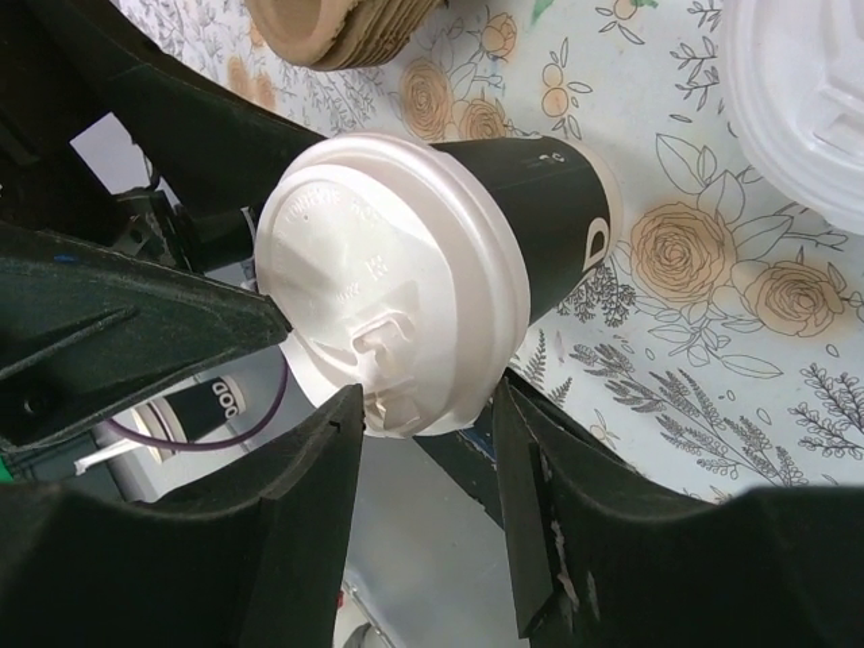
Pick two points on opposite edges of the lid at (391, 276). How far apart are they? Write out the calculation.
Real size ~ 8.6 cm
Edge pixels: (338, 137), (451, 430)
Size in pixels = sqrt((451 - 338)**2 + (430 - 137)**2) = 314 px
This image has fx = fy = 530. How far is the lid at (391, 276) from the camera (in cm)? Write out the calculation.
Depth = focal length * real size / size in pixels = 530 * 8.6 / 314 = 14.5 cm
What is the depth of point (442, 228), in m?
0.13
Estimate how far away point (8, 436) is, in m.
0.14
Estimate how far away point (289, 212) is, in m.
0.15
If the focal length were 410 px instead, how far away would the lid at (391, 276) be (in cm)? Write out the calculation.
Depth = focal length * real size / size in pixels = 410 * 8.6 / 314 = 11.2 cm
